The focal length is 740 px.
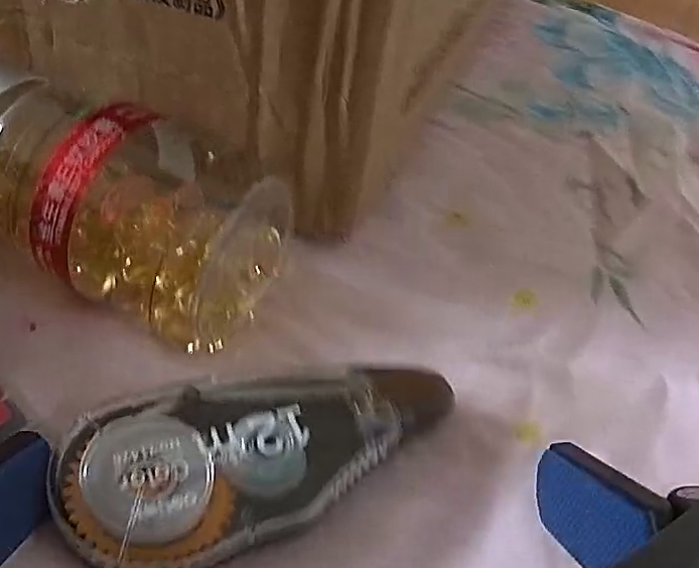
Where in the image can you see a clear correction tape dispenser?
(225,477)

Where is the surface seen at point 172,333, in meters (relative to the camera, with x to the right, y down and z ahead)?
(-0.039, 0.011, 0.161)

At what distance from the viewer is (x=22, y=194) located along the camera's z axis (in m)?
0.155

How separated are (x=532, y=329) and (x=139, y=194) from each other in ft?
0.340

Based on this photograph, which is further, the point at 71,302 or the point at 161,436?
the point at 71,302

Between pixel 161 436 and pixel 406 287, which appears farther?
pixel 406 287

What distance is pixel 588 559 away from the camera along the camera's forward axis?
116 millimetres

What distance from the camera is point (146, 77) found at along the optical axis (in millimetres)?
177

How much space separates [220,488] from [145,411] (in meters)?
0.021

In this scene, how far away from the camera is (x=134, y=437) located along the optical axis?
5.37 inches

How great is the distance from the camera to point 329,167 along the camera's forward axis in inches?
6.90

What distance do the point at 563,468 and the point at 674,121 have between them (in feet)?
0.628

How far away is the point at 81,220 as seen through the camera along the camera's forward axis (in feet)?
0.493

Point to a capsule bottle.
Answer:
[124, 216]

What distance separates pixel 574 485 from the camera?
0.123 m

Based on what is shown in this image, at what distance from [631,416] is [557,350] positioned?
1.01 inches

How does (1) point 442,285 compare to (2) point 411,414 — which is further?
(1) point 442,285

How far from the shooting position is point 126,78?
0.180 metres

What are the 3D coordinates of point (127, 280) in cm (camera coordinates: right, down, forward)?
(-4.7, -0.1, 15.6)
